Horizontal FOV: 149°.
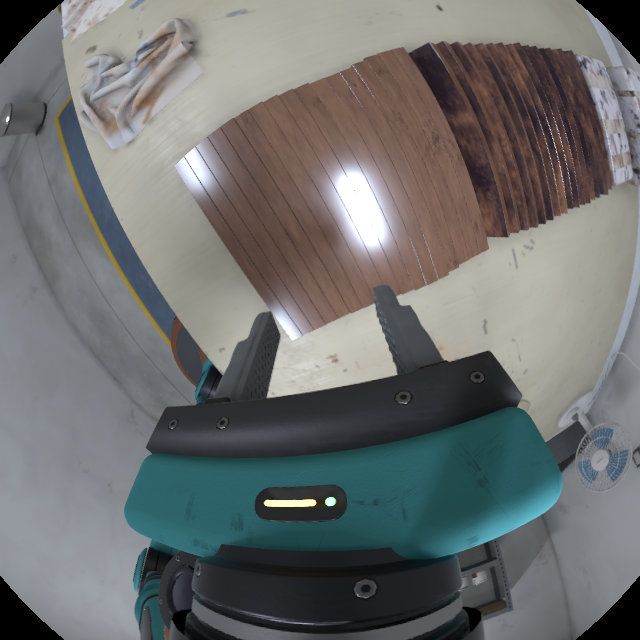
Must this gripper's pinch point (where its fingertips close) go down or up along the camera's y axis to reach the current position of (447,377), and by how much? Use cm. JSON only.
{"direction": "down", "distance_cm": 2.0}

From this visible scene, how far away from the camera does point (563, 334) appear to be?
37.5 cm

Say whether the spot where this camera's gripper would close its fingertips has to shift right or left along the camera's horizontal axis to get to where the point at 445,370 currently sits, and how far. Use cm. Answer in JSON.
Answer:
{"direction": "right", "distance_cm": 3.1}

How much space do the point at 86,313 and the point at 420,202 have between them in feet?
7.294

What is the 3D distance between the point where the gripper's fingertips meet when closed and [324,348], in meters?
0.234

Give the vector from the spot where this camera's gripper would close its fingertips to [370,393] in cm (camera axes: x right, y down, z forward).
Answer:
(1.0, 2.4, -9.2)

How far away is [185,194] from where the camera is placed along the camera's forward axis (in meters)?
0.256

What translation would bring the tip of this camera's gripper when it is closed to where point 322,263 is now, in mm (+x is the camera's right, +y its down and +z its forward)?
(0, -53, 96)

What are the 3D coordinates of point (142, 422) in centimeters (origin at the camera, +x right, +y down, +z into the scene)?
(-171.1, 98.8, 180.5)

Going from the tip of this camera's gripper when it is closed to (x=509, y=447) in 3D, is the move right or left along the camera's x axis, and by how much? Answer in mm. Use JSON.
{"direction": "right", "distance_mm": 36}

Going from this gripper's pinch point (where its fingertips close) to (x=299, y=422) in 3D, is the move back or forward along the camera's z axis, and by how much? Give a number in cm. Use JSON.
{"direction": "back", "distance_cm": 9.4}

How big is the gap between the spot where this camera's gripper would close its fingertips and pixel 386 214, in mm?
136

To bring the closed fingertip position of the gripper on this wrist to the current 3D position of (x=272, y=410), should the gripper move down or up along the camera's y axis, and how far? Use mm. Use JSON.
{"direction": "down", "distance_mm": 30}

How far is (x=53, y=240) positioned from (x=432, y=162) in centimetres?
229.2

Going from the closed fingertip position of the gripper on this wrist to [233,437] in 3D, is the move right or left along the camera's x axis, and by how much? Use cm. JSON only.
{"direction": "left", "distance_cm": 2.6}

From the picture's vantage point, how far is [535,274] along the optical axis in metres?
0.307

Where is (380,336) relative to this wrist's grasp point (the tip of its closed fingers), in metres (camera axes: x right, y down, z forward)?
(0.090, 0.030, 0.217)

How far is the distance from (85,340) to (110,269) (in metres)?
0.920

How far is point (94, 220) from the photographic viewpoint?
97.7 cm

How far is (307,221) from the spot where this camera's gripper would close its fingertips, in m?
0.118
